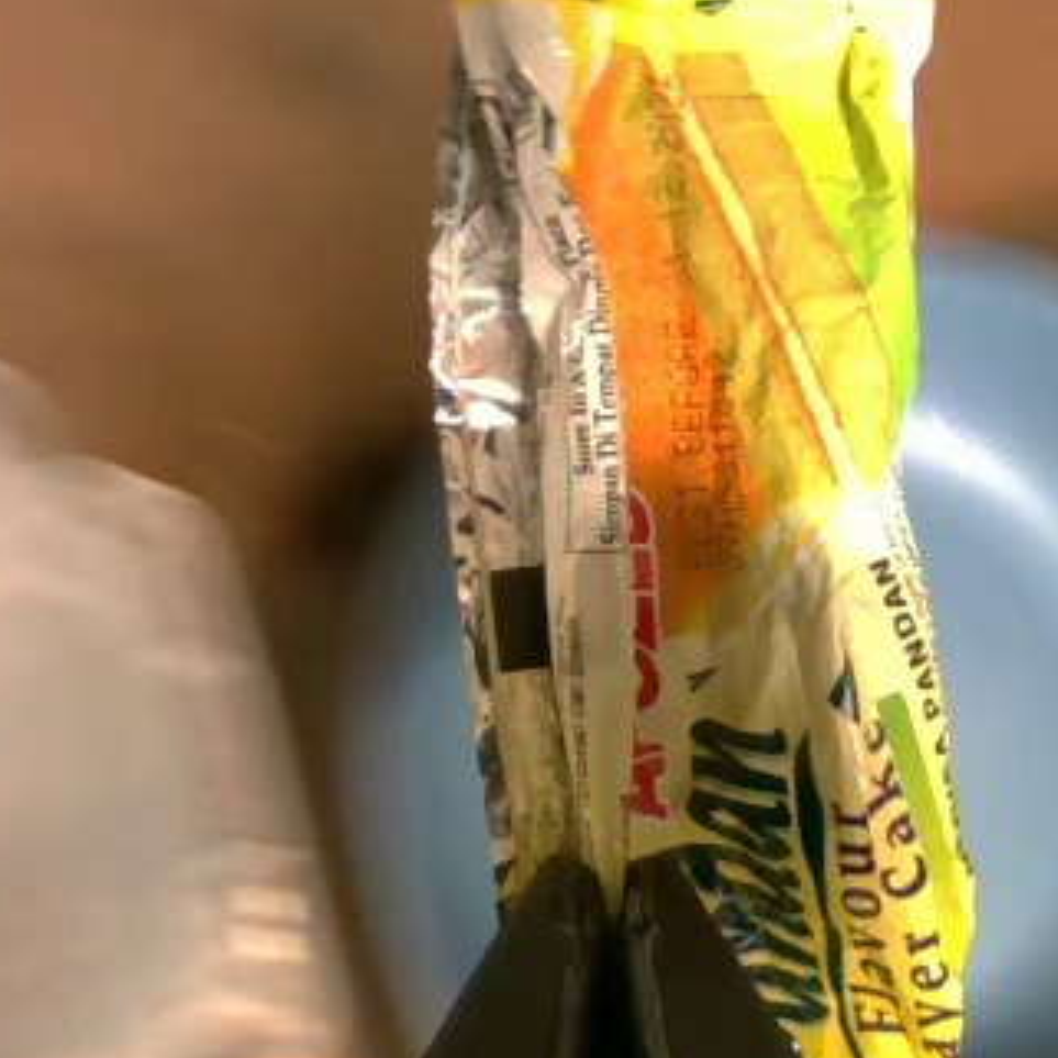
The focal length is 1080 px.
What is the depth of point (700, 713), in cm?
8.4
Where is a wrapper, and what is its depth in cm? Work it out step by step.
Pixel: (674, 294)
Endpoints: (452, 537), (903, 521)
Span in the image = sqrt((903 - 452)^2 + (537 - 521)^2) = 451 px
Physical span: about 3.6 cm
Depth = focal length * physical span / span in the image = 1080 * 3.6 / 451 = 8.6 cm
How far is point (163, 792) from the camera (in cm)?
23.8
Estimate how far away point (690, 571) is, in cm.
8.3
